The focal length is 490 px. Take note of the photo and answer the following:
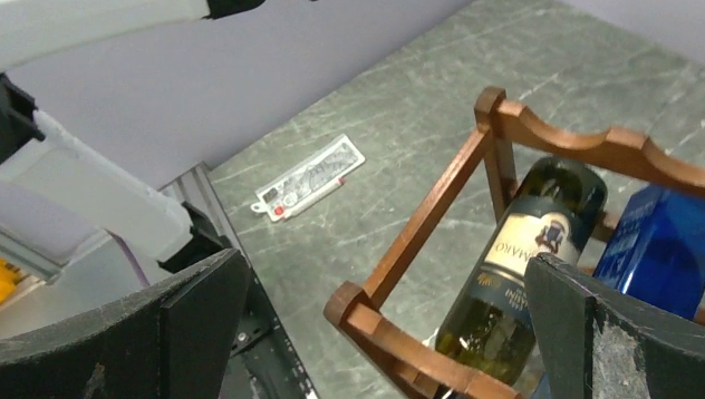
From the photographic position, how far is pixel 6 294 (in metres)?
0.868

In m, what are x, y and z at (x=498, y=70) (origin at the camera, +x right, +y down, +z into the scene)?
(0.246, -0.217, 0.794)

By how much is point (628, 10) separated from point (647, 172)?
0.539 m

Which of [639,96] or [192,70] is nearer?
[639,96]

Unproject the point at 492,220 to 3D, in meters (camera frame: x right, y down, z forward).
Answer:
(0.187, 0.027, 0.629)

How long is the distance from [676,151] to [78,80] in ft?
2.725

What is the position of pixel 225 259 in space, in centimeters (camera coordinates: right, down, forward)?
(-3.5, 1.7, 13.8)

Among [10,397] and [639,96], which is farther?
[639,96]

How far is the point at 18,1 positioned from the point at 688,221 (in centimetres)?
52.7

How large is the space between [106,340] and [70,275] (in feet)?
2.870

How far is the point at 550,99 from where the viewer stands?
0.715 meters

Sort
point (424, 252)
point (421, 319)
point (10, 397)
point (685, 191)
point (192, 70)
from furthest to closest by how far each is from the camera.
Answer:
point (192, 70)
point (424, 252)
point (421, 319)
point (685, 191)
point (10, 397)

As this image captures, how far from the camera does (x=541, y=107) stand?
2.342 feet

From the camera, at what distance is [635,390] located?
7.4 centimetres

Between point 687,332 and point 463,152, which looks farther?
point 463,152

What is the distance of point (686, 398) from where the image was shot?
0.196 feet

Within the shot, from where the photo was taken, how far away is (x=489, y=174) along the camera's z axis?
45.3 centimetres

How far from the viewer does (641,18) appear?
28.01 inches

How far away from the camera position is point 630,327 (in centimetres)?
7.9

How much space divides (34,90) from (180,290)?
73.9cm

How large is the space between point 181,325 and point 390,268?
0.247m

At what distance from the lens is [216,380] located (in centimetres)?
13.2

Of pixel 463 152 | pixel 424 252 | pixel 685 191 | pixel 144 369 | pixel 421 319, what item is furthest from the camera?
pixel 424 252
